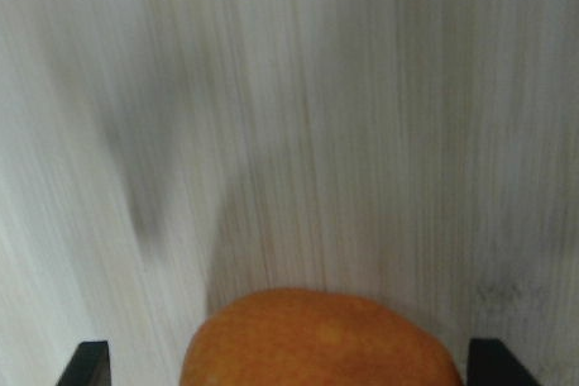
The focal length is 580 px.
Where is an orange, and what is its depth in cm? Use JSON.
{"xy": [292, 367], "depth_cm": 13.2}
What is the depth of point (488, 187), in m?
0.136
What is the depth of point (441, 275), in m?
0.149
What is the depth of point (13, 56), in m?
0.135
